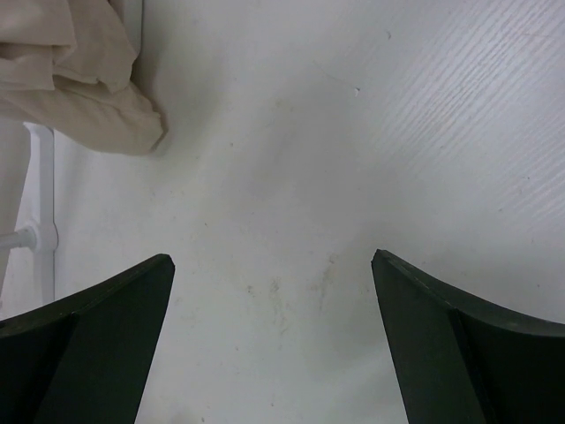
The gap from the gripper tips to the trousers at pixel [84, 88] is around 26.3 cm.
